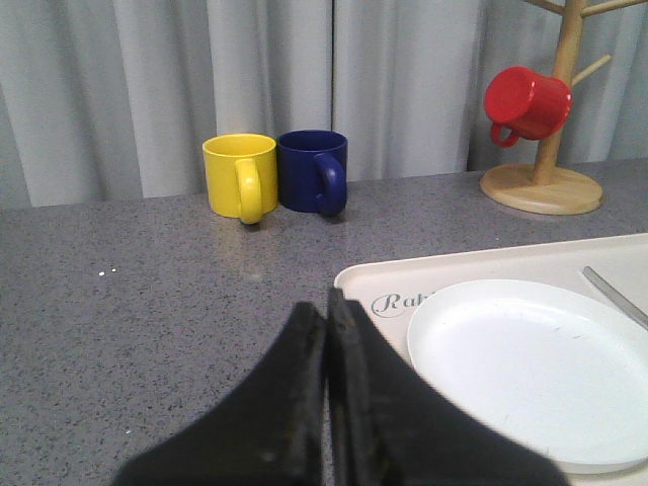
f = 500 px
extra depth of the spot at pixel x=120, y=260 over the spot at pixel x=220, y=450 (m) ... 0.458
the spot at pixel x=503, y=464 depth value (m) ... 0.058
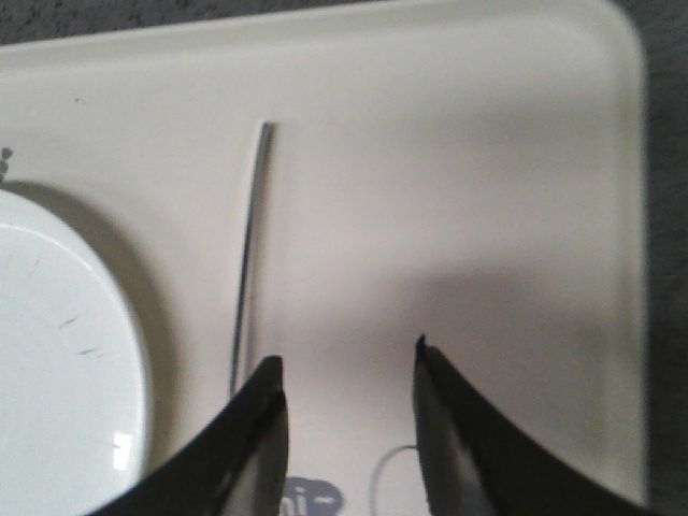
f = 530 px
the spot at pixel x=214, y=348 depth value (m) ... 0.203
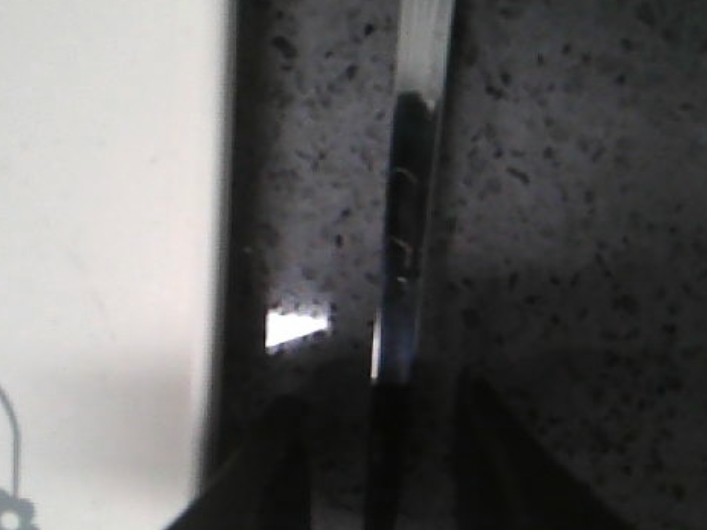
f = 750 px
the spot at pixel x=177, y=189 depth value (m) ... 0.127
